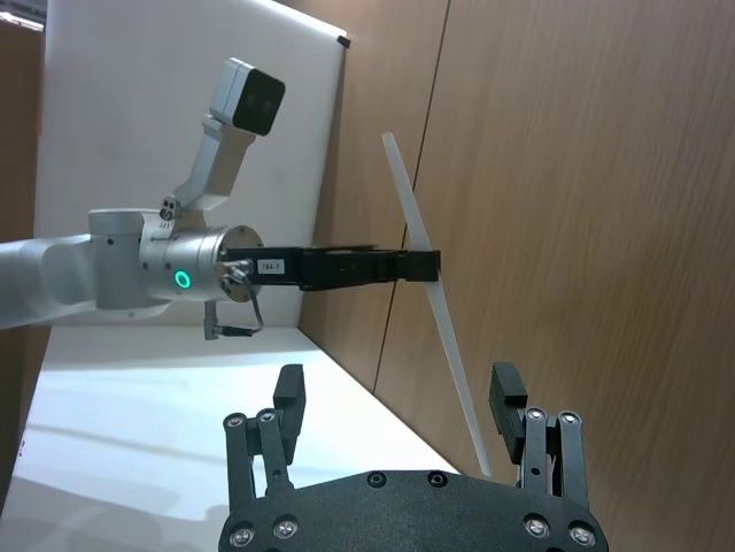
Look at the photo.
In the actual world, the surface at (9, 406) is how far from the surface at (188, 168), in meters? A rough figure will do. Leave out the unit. 0.55
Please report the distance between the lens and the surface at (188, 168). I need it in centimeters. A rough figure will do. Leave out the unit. 88
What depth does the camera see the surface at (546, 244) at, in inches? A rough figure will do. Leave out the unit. 21
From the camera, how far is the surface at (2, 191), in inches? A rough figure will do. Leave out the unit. 30
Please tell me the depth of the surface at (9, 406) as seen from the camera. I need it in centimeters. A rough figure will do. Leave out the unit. 83
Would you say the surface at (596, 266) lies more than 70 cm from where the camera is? No.
